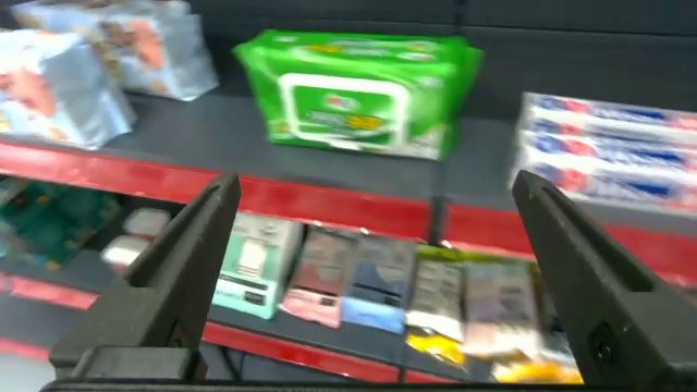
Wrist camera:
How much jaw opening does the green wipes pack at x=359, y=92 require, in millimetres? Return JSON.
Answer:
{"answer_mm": 108}
